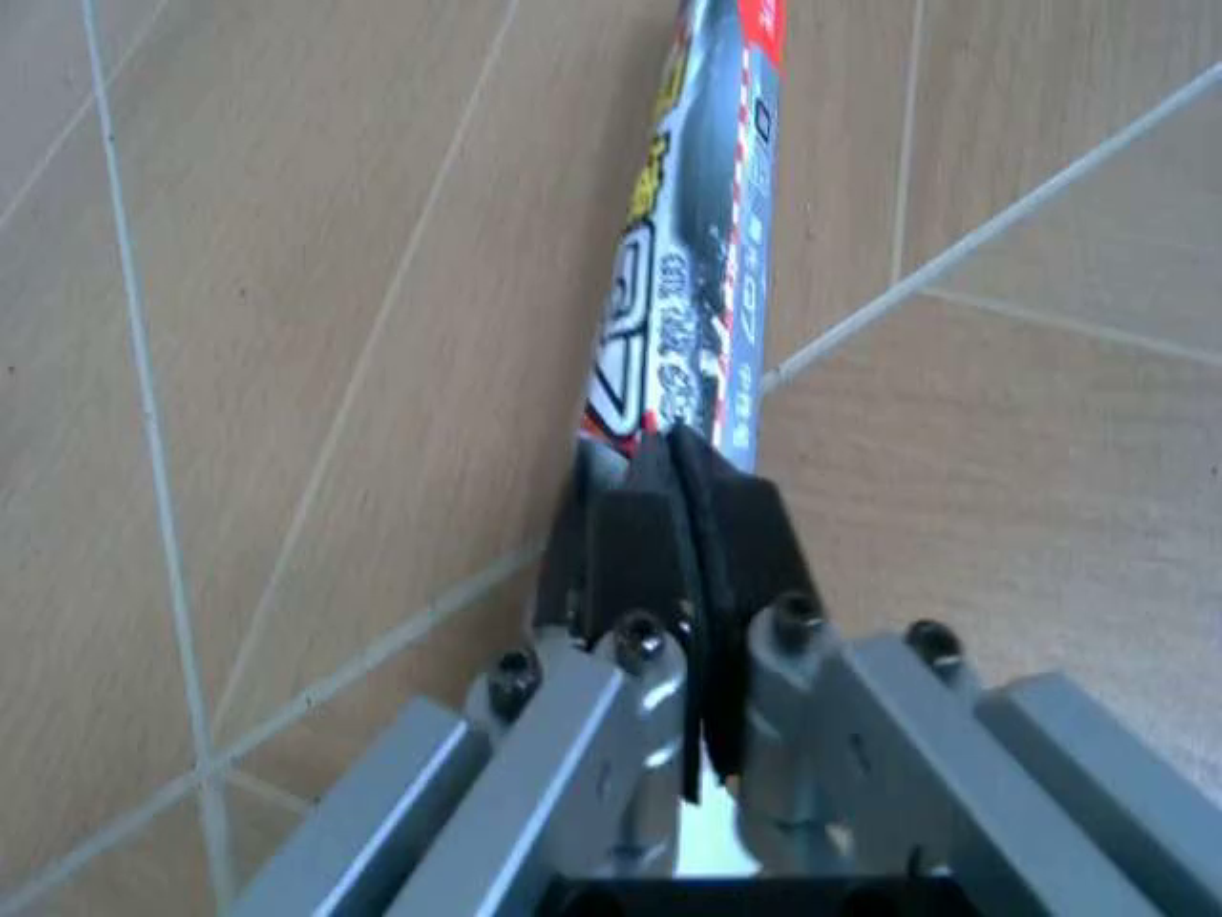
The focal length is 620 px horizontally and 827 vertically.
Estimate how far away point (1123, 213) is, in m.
0.180
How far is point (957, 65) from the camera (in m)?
0.205
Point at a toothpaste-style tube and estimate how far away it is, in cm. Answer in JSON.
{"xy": [680, 344], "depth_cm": 14.1}
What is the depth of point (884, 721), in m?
0.072
